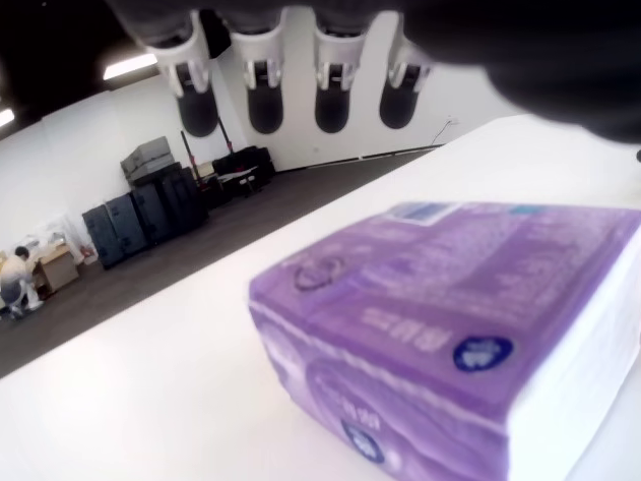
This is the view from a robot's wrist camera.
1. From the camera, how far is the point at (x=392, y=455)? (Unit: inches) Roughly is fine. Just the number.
4
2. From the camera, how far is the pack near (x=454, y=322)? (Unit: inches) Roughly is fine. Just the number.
3
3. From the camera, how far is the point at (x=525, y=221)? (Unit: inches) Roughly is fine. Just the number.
5
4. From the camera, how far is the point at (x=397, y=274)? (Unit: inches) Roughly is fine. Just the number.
5
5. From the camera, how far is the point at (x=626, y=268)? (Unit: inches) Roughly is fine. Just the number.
3
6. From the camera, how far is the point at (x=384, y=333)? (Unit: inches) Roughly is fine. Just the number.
4
